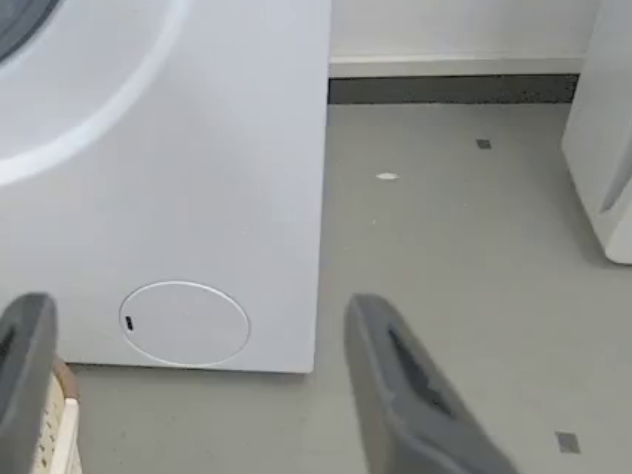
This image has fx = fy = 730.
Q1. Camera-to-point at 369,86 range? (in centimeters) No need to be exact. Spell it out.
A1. One hundred four centimetres

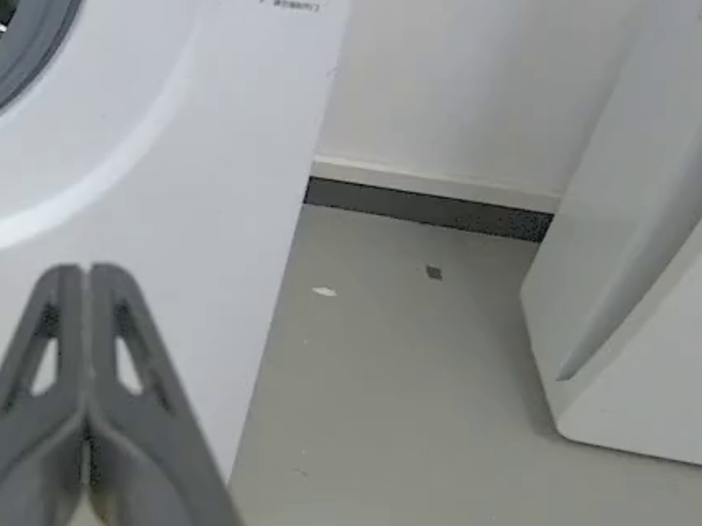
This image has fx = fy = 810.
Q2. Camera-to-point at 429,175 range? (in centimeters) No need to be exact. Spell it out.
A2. One hundred seven centimetres

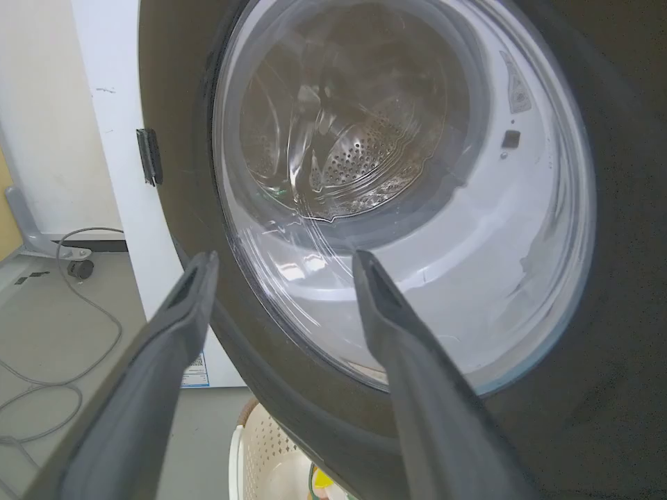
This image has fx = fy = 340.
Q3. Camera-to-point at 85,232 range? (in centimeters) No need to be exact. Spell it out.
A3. Ninety-five centimetres

